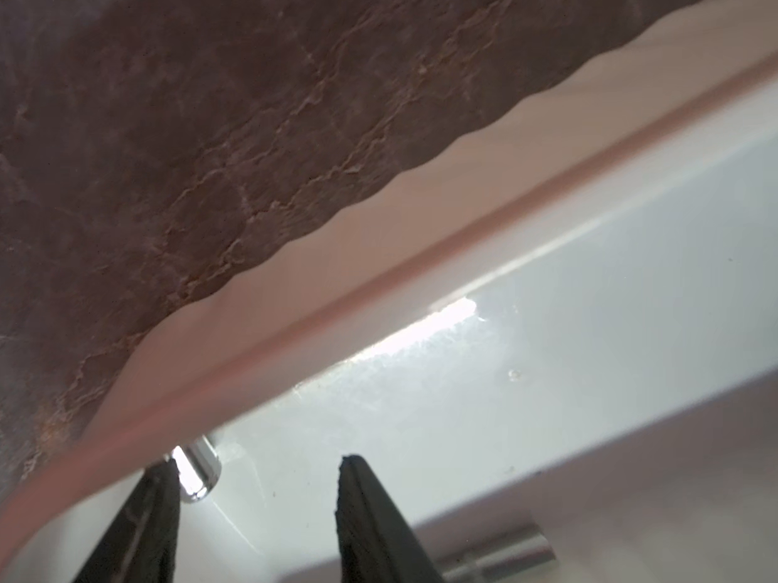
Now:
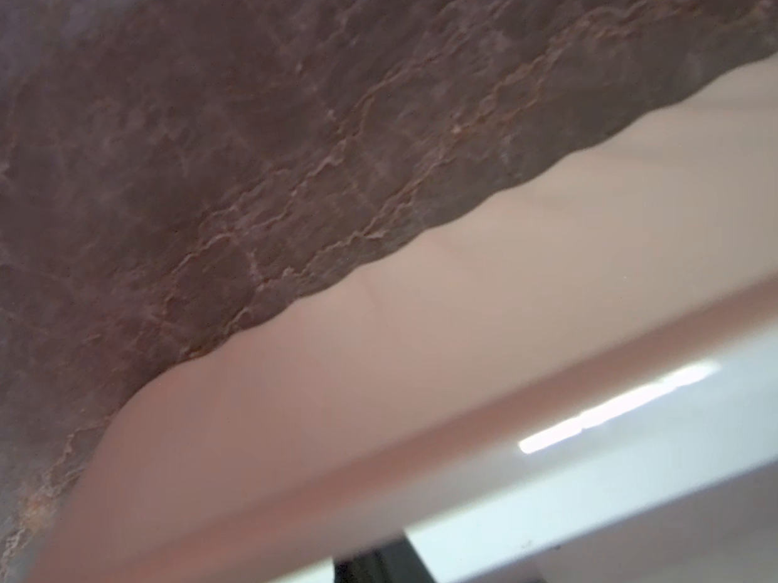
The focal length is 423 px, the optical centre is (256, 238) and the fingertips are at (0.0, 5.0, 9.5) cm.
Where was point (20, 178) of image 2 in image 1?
[37, 119]
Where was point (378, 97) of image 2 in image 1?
[351, 41]
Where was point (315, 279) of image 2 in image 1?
[300, 211]
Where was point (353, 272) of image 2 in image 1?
[337, 213]
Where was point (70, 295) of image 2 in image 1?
[81, 228]
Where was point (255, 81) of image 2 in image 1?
[242, 28]
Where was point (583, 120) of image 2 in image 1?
[536, 59]
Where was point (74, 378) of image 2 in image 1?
[85, 307]
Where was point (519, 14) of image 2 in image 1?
out of view
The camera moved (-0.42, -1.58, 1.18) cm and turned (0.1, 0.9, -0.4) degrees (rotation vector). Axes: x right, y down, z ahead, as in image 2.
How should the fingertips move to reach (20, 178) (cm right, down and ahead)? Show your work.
Same point in image 1: (37, 119)
Lens distortion: small
Without the rotation = (37, 119) rotated by (-0.1, -0.9, 0.4) degrees = (29, 117)
Disparity in y = 117 - 178 = -61 px
Pixels from centre = 117 - 238 = -121 px
Depth = (focal length * move down - pixels from centre * move ahead) / disparity = (423 * (-1.58) - (-121) * 1.18) / (-61) = (-668.34 - (-142.78)) / (-61) = -525.56 / (-61) = 8.6 cm
Right of the camera = (x - centre x) * depth / focal length = (20 - 256) * 8.6 / 423 = -4.8 cm
Down from the camera = (y - centre y) * depth / focal length = (178 - 238) * 8.6 / 423 = -1.2 cm
Offset = (right, down, depth) - fingertips = (-4.8, -1.2, 8.6) - (0.0, 5.0, 9.5) = (-4.8, -6.2, -0.9) cm
Is that point where the fingertips would close? no
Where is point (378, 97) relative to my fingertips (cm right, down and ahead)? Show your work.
Same point in image 1: (351, 41)
Lens distortion: small, but non-square pixels can throw off triangulation
Depth ≈ 8.9 cm
Right of the camera ≈ 2.6 cm
Down from the camera ≈ -2.8 cm
Offset = (right, down, depth) - fingertips = (2.6, -2.8, 8.9) - (0.0, 5.0, 9.5) = (2.6, -7.8, -0.6) cm
Is that point where the fingertips would close? no
